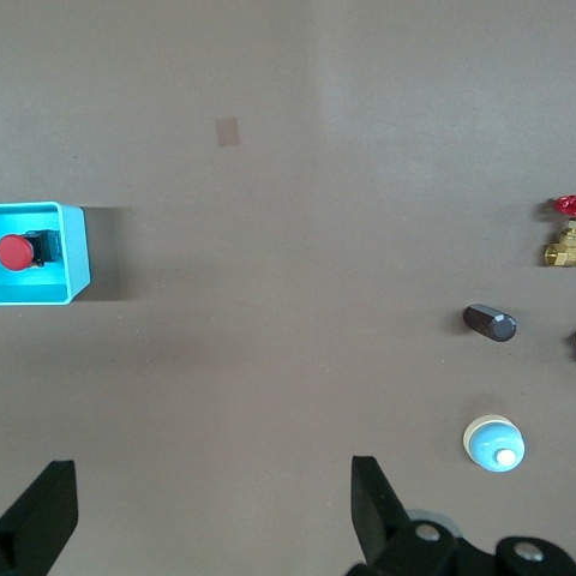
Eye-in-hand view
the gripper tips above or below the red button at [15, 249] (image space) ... below
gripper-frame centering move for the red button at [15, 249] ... left 22.8 centimetres; up 8.0 centimetres
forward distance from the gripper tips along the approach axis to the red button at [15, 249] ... 32.0 centimetres
